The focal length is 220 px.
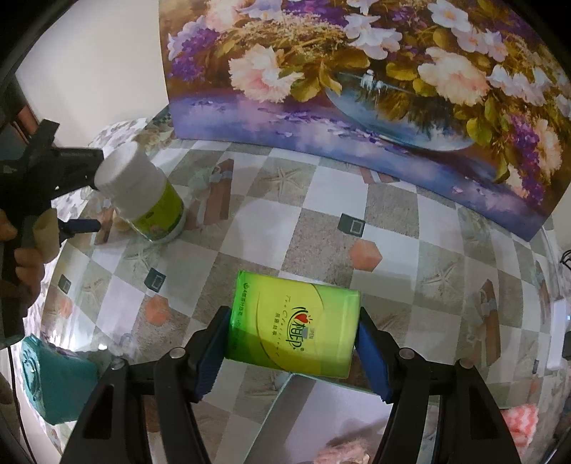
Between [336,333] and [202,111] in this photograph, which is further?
[202,111]

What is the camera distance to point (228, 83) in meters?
0.196

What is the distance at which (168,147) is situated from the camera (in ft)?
0.910

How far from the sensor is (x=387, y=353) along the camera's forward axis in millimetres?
75

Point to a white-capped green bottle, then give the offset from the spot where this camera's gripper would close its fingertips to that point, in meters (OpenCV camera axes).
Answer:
(143, 195), offset (-0.121, -0.083, 0.017)

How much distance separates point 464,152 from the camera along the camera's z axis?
0.545 feet

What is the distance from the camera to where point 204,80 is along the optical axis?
195 mm

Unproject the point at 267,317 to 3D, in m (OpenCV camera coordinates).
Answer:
(-0.010, 0.031, 0.098)

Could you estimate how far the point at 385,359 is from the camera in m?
0.071

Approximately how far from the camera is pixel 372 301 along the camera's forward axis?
6.83 inches

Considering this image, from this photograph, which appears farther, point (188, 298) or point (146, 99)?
point (146, 99)

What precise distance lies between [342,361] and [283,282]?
0.049 meters

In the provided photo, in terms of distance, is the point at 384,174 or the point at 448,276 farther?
the point at 384,174

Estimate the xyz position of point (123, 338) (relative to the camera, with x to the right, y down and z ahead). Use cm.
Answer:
(-17.1, 8.9, 16.5)

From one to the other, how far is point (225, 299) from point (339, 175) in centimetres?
17.6

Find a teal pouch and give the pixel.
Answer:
(54,384)

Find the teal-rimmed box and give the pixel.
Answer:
(286, 384)

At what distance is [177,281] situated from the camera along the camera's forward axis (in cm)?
18.9

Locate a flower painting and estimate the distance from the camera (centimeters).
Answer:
(357, 71), 15.2 centimeters

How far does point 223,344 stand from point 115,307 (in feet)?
0.587

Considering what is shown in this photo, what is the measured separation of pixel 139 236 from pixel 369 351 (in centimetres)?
25.3

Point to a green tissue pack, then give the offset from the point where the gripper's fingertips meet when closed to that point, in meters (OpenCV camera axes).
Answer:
(294, 330), offset (0.001, 0.000, -0.033)
